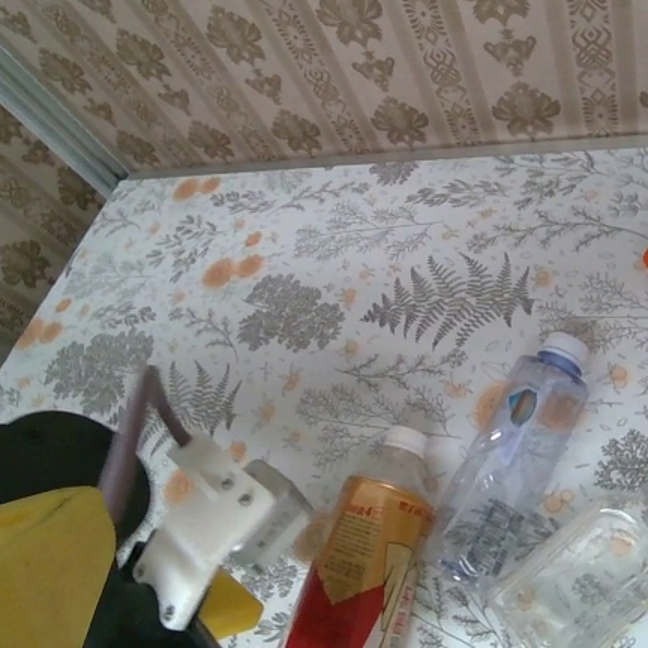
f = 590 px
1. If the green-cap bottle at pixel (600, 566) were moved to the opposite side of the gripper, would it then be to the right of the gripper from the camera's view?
no
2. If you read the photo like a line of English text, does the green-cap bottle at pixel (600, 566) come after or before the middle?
after
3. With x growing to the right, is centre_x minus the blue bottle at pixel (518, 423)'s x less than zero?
yes
